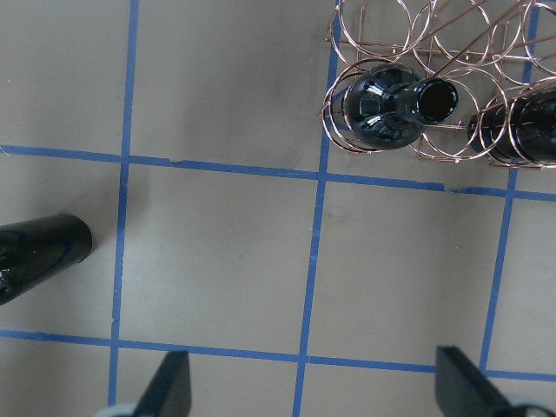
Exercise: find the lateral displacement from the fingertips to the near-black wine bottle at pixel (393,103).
right by 2.7in
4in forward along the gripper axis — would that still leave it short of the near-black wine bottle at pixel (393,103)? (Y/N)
Y
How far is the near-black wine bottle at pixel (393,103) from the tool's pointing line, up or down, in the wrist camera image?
up by 4.6in
